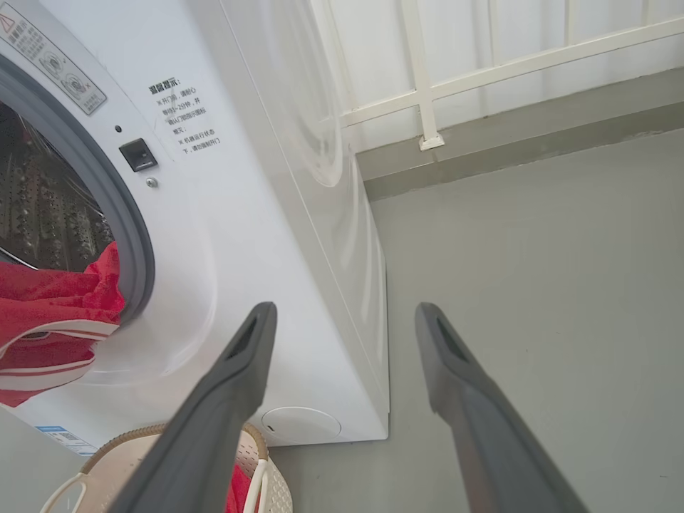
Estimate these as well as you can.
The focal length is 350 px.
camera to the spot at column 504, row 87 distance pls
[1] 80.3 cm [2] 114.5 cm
2
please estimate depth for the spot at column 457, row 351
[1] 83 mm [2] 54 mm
1
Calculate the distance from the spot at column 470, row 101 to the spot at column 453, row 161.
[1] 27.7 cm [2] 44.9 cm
1
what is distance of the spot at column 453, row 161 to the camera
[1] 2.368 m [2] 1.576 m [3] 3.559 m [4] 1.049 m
4
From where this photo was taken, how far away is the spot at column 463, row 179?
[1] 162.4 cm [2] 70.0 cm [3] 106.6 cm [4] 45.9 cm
3
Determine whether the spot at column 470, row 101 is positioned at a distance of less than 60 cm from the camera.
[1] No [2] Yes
1
